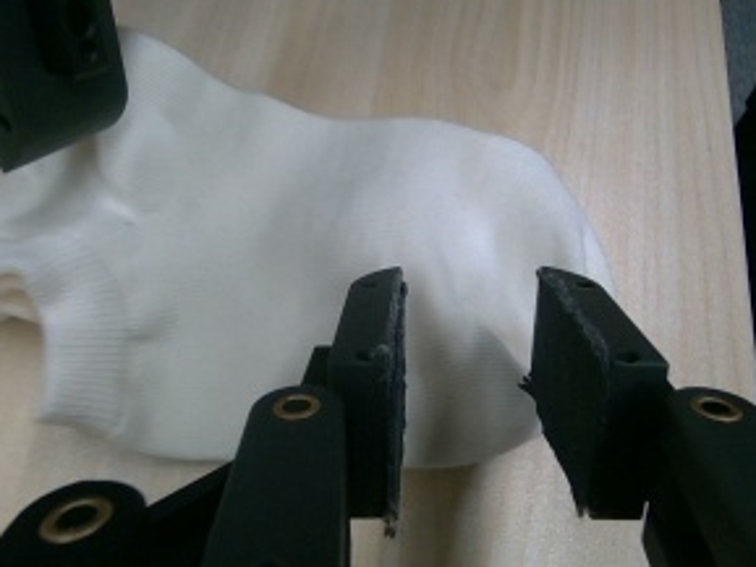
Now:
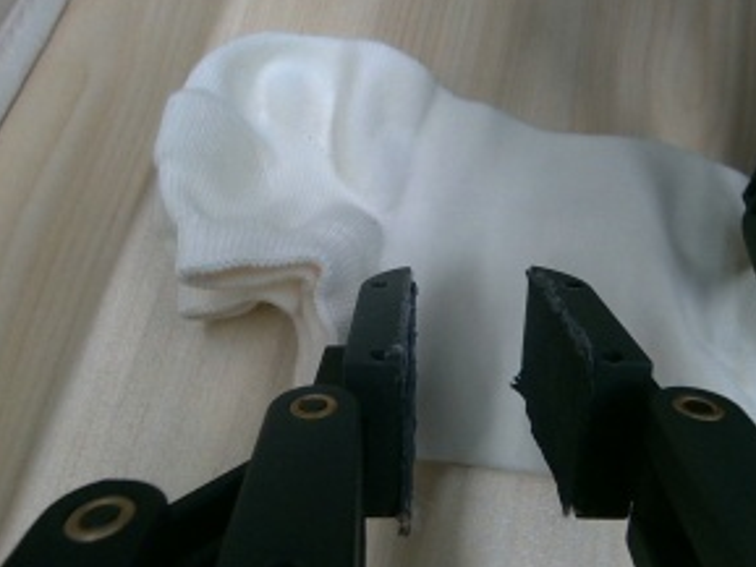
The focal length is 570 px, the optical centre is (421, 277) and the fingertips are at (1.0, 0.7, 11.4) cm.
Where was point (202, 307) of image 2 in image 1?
out of view
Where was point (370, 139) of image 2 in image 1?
[128, 137]
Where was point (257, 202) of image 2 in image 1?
out of view
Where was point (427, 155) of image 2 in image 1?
[193, 150]
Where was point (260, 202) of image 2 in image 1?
out of view
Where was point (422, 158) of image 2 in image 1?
[187, 153]
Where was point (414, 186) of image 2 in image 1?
[182, 184]
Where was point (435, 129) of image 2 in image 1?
[203, 122]
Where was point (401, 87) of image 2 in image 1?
[162, 80]
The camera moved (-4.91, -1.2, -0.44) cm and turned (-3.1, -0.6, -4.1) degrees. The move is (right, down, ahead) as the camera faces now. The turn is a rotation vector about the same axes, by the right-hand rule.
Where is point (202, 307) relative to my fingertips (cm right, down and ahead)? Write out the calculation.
Same point in image 1: out of view, so can't triangulate
Estimated depth: about 12.1 cm
Right of the camera = (x - centre x) * depth / focal length = (202 - 421) * 12.1 / 570 = -4.6 cm
Down from the camera = (y - centre y) * depth / focal length = (307 - 277) * 12.1 / 570 = 0.6 cm
From the fingertips = (right, down, depth) - fingertips = (-4.6, 0.6, 12.1) - (1.0, 0.7, 11.4) = (-5.6, -0.1, 0.7) cm
If I closed now, would that point be between the fingertips? no
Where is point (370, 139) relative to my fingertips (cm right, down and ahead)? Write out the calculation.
Same point in image 1: (128, 137)
Lens distortion: small
With the camera's turn undone = (128, 137) rotated by (3.1, 0.6, 4.1) degrees = (143, 84)
Shift in x = 143 - 370 = -227 px
Pixels from centre = 143 - 421 = -278 px
Depth = (focal length * move right - pixels from centre * move ahead) / shift = (570 * (-4.91) - (-278) * (-0.44)) / (-227) = (-2798.7 - 122.32) / (-227) = -2921.02 / (-227) = 12.9 cm
Right of the camera = (x - centre x) * depth / focal length = (370 - 421) * 12.9 / 570 = -1.2 cm
Down from the camera = (y - centre y) * depth / focal length = (139 - 277) * 12.9 / 570 = -3.1 cm
From the fingertips = (right, down, depth) - fingertips = (-1.2, -3.1, 12.9) - (1.0, 0.7, 11.4) = (-2.2, -3.8, 1.5) cm
If I closed now, would that point be between the fingertips? no
